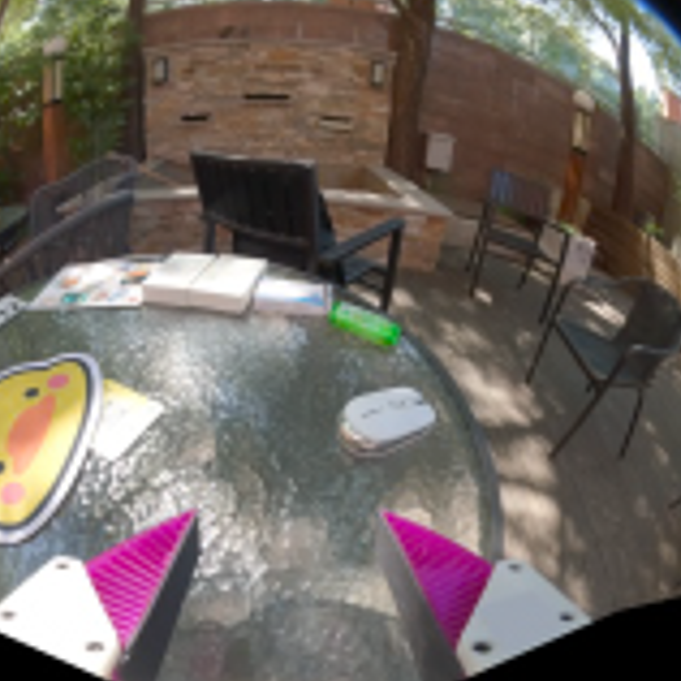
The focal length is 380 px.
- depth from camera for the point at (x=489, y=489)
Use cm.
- 31.2 cm
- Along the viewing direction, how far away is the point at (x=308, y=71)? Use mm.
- 3134 mm
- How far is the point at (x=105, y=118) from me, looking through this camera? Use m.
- 2.601 m
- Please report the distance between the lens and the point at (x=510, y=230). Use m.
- 3.323 m
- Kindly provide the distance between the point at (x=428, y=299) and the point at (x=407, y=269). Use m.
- 0.408 m
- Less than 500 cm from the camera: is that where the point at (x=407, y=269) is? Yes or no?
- yes
